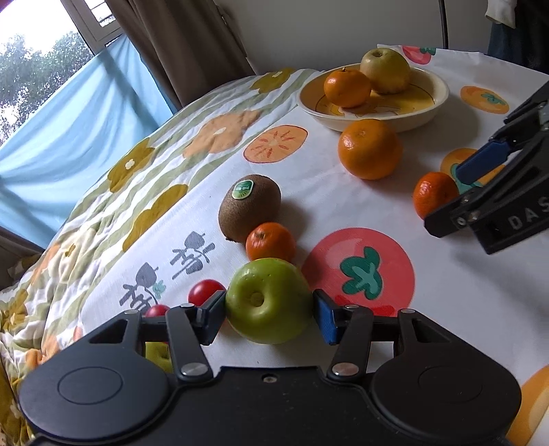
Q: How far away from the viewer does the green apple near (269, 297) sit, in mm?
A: I'd say 127 millimeters.
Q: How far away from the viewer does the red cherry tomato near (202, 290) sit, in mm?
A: I'd say 178 millimeters.
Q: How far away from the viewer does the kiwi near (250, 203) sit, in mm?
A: I'd say 205 millimeters.
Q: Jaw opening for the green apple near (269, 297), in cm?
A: My estimate is 4.6 centimeters.
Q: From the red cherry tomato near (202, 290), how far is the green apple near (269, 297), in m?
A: Around 0.071 meters.
